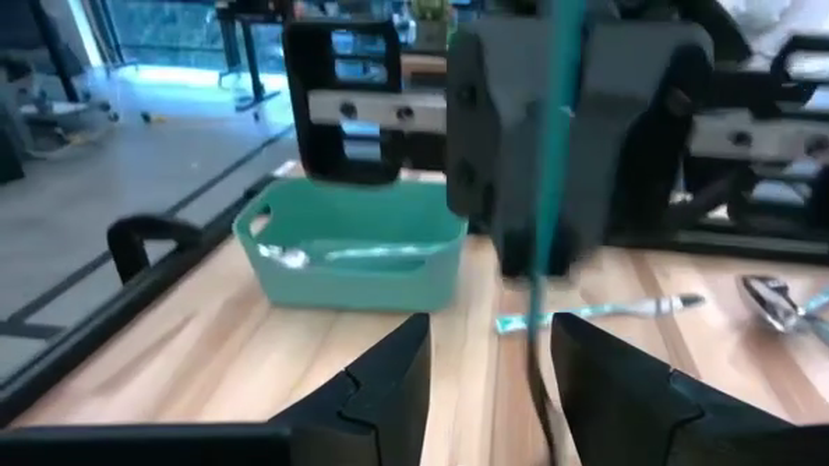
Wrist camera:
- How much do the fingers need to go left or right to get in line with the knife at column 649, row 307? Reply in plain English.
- 18.0 cm right to line up with the knife at column 649, row 307.
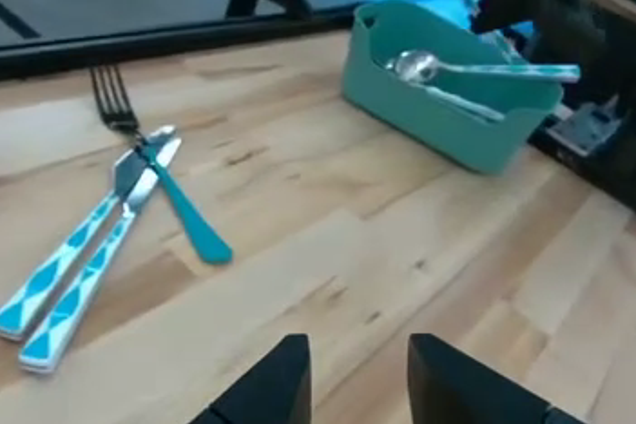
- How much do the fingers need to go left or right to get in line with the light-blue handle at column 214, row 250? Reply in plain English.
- 6.8 cm left to line up with the light-blue handle at column 214, row 250.
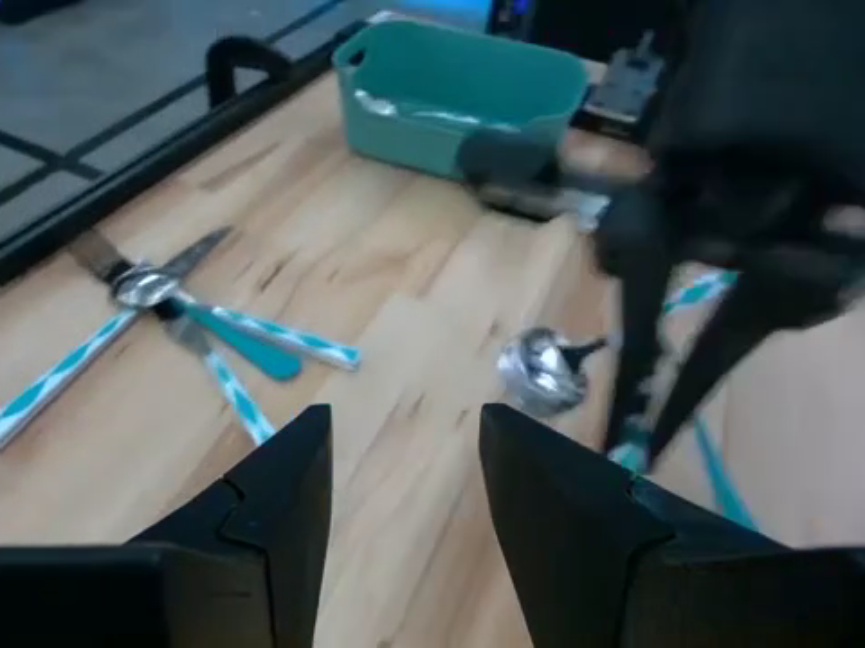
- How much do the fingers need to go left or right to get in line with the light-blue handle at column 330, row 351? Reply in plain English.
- 2.5 cm left to line up with the light-blue handle at column 330, row 351.
